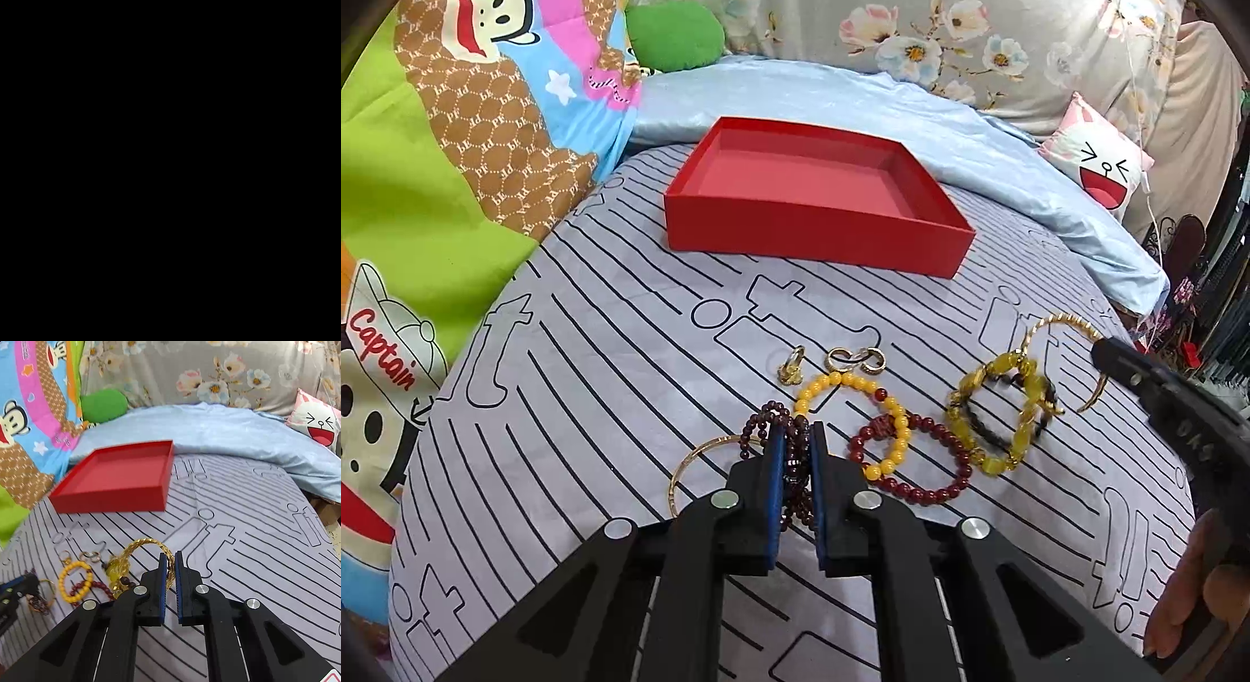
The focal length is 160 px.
The distance between the lens and the spot at pixel (119, 411) is 36.8 in.
Depth-wise, of the spot at pixel (44, 539) and the spot at pixel (71, 427), the nearer is the spot at pixel (44, 539).
Out of the spot at pixel (294, 514) and the spot at pixel (206, 449), the one further from the camera is the spot at pixel (206, 449).
The distance from the camera to the spot at pixel (77, 530) is 10.2 in.
Going straight from the spot at pixel (77, 530) to the spot at pixel (245, 485) covers 13.3 in.
The distance between the lens and the spot at pixel (245, 485) is 12.4 in.
The distance of the spot at pixel (294, 514) from the spot at pixel (206, 449) is about 11.1 in.
